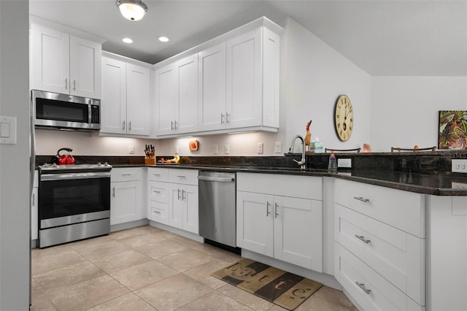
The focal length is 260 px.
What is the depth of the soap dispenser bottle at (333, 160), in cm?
250.2
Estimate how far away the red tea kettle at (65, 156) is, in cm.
348.8
